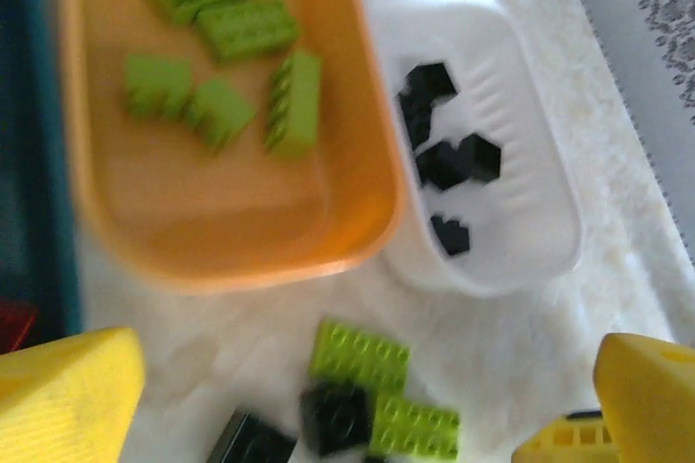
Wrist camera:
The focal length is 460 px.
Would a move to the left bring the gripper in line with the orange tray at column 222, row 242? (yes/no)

Yes.

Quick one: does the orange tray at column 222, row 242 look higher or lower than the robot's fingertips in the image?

Higher.

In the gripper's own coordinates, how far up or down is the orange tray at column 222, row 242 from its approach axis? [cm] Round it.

Down 7 cm.

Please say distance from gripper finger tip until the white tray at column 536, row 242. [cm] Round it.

~31 cm.

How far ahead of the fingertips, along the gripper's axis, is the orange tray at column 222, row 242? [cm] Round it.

~15 cm.

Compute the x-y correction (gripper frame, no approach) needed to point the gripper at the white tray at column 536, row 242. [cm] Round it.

Right 14 cm, down 13 cm.

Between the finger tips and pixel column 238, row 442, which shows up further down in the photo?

Pixel column 238, row 442.

